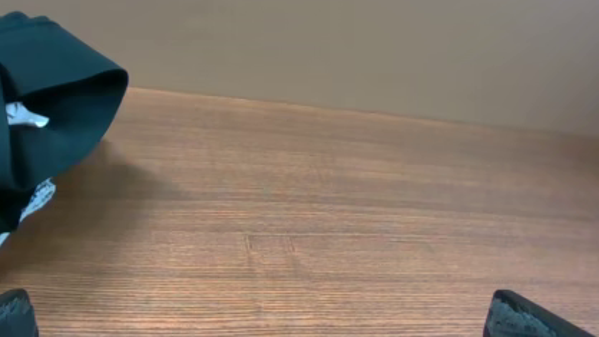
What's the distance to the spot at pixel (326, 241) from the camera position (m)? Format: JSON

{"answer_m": 0.403}

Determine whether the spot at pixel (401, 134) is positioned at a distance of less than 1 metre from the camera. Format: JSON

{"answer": true}

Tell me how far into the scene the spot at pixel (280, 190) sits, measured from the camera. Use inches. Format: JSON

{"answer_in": 17.9}

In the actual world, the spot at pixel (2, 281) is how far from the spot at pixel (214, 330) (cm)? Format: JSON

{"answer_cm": 14.1}

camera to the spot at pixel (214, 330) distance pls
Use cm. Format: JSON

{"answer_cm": 29.9}

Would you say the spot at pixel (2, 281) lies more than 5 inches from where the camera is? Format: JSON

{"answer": true}

